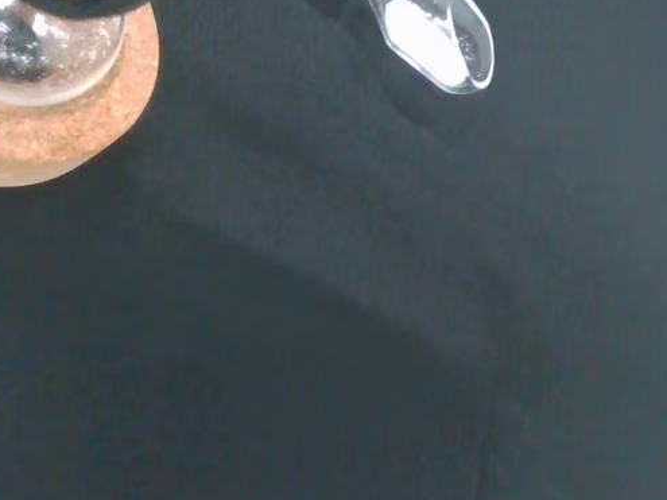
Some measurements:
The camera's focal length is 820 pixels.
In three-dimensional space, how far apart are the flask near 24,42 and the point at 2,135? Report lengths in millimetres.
23 millimetres.
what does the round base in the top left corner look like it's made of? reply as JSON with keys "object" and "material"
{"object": "round base", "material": "cork"}
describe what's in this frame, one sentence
A mostly empty dark surface with part of a clear rounded vessel on a cork ring at the top left and the end of a clear, shiny scoop-like object at the top right of center.
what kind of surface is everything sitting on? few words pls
plain dark grey surface
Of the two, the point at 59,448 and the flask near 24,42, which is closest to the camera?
The flask near 24,42.
